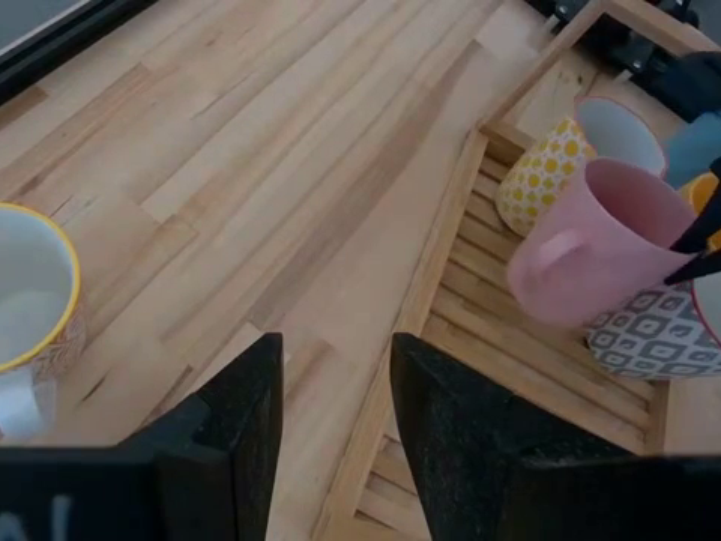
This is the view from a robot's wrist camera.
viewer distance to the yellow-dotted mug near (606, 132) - 383 mm
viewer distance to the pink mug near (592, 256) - 304 mm
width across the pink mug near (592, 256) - 77 mm
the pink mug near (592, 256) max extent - 123 mm
